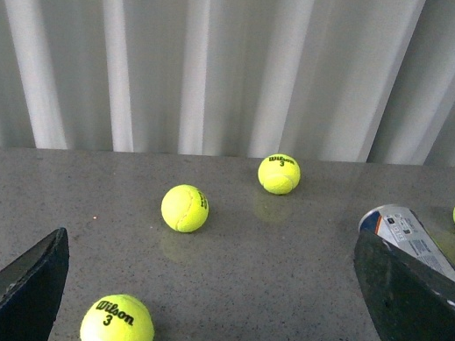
How much does the wrist need to advance for the fingertips to be even with the can?
(a) 35.7 centimetres
(b) 23.0 centimetres
(c) 14.8 centimetres
(d) 9.5 centimetres
-> b
Estimate how far the can sits to the left or right of the gripper tips.
(a) 23.9 centimetres to the left
(b) 23.9 centimetres to the right
-> b
